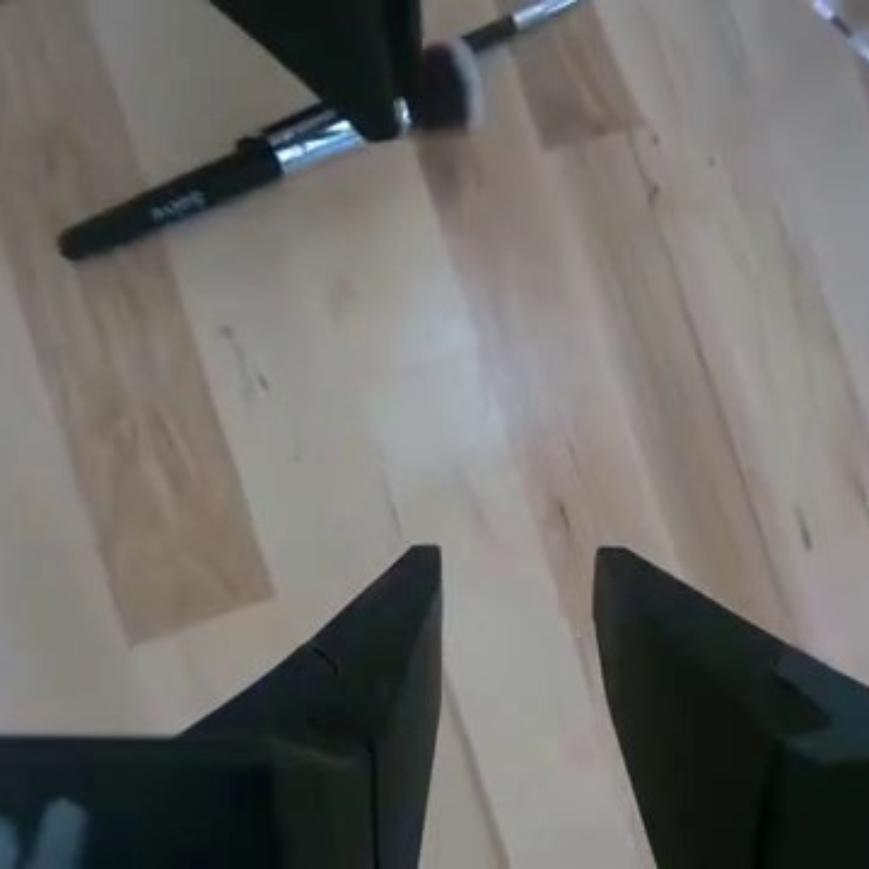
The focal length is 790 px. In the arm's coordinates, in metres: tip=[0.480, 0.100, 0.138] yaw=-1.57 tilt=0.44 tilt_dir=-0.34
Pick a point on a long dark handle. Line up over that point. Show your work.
Long dark handle: at (245, 170)
Going straight down, the gripper lands at: (405, 520)
Gap right in the picture ≈ -0.053 m
Gap up in the picture ≈ 0.110 m
Picture right, in the arm's axes = (cos(yaw), sin(yaw)) = (cos(-1.57), sin(-1.57)) = (0.001, -1.000)
Picture up, in the arm's axes = (-sin(yaw), cos(yaw)) = (1.000, 0.001)
Move = gap right × picture right + gap up × picture up = -0.053 × (0.001, -1.000) + 0.110 × (1.000, 0.001) = (0.110, 0.053) m
Goal = tip + move = (0.480, 0.100) + (0.110, 0.053) = (0.590, 0.153) m
Length of the move = √(0.110² + 0.053²) = 0.122 m
Already lined up (within 0.02 m)? 0.122 ≥ 0.02, so no
